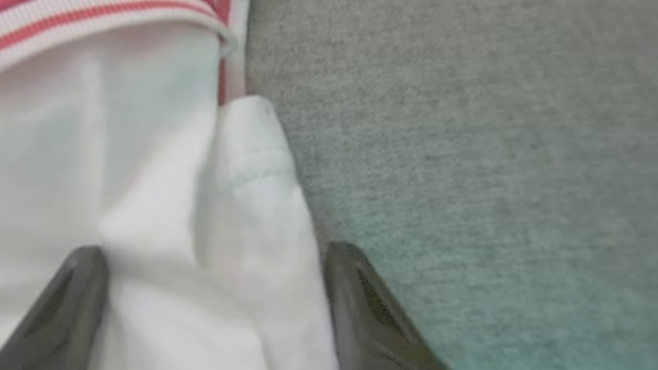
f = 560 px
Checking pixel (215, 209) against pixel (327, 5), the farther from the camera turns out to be pixel (327, 5).
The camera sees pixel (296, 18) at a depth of 13.2 centimeters.
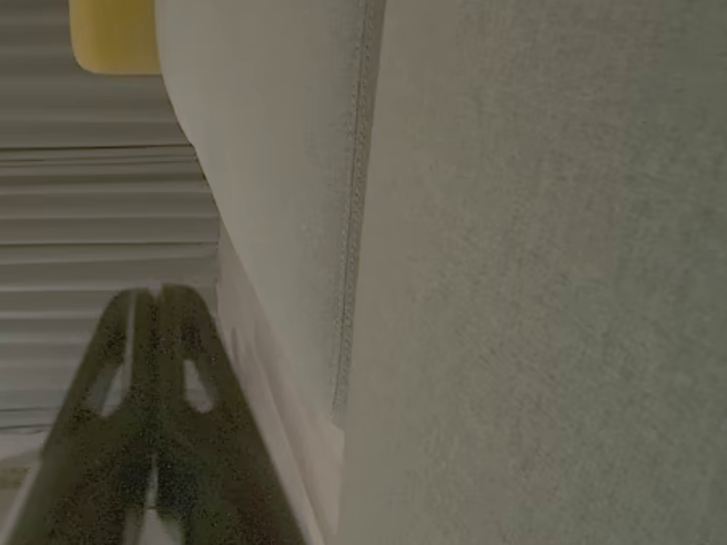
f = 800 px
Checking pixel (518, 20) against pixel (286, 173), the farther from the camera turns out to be pixel (286, 173).
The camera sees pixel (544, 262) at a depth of 23.9 centimeters.
